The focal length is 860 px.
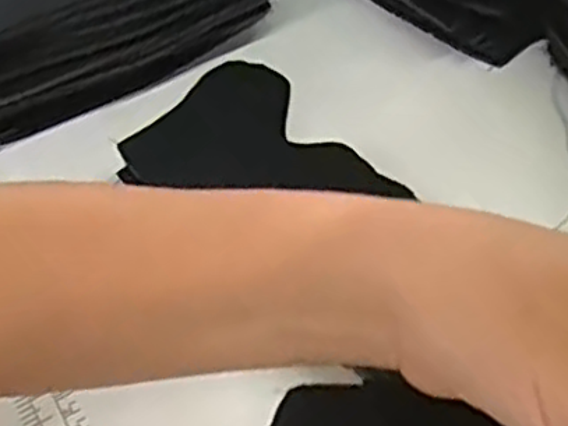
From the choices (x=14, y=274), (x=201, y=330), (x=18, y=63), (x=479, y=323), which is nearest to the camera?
(x=479, y=323)

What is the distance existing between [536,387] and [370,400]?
6.9 centimetres

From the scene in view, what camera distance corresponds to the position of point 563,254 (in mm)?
190

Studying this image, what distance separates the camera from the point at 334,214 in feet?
0.718

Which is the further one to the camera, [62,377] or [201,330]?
[62,377]

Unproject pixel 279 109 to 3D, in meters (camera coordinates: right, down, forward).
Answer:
(-0.003, -0.063, 0.518)

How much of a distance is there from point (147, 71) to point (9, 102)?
89 mm

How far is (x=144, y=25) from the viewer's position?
47.8cm

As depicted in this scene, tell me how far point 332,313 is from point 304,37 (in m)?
0.368

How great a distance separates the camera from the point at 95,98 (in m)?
0.516

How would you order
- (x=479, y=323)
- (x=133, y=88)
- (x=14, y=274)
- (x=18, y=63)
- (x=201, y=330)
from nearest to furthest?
(x=479, y=323)
(x=201, y=330)
(x=14, y=274)
(x=18, y=63)
(x=133, y=88)

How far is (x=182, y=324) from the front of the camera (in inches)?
9.71

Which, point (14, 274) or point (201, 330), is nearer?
point (201, 330)

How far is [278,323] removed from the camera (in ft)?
0.769

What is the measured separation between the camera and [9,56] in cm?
45.4

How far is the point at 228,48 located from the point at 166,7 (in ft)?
0.288

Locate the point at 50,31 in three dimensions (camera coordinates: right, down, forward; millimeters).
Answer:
(-126, -98, 453)

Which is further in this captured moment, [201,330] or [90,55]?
[90,55]

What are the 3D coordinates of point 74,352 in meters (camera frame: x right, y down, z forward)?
(-0.069, 0.046, 0.281)

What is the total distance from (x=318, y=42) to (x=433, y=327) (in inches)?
15.36

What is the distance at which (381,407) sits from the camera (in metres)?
0.240

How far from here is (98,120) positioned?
53.9 cm

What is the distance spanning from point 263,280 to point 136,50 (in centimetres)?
29.5
